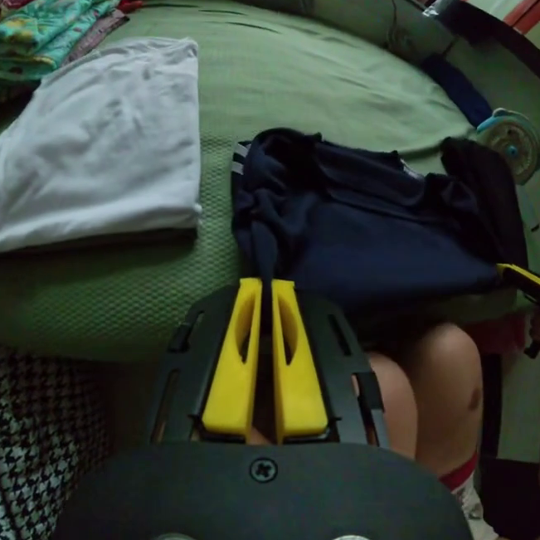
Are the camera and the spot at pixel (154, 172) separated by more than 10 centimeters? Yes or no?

yes

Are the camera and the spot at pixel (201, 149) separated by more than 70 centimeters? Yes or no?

no

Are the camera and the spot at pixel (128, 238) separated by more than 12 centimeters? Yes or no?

yes

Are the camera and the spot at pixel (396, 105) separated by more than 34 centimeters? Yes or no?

yes

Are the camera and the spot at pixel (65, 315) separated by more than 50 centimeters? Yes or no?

no

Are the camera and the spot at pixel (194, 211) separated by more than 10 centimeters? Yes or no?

yes

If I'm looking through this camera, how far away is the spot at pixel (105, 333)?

approximately 24.2 centimeters

